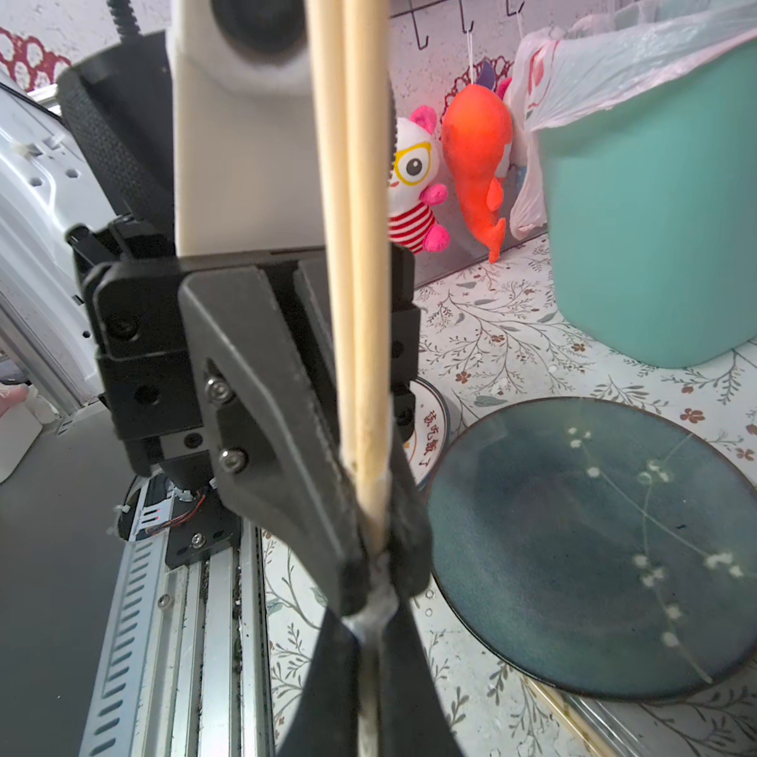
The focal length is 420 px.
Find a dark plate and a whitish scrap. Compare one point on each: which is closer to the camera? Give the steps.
Dark plate: at (607, 557), depth ≈ 28.2 cm
Whitish scrap: at (376, 597), depth ≈ 7.7 cm
Comparison: 7.7 < 28.2
Closer to the camera: whitish scrap
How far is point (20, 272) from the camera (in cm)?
29.7
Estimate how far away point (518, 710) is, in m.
0.24
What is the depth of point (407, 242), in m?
0.65
